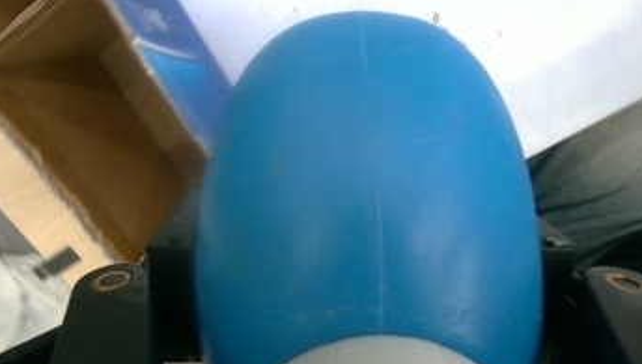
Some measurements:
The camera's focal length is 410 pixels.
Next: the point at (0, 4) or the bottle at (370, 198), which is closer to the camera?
The bottle at (370, 198).

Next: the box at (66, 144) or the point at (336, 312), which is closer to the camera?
The point at (336, 312).

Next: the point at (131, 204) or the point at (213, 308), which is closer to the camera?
The point at (213, 308).

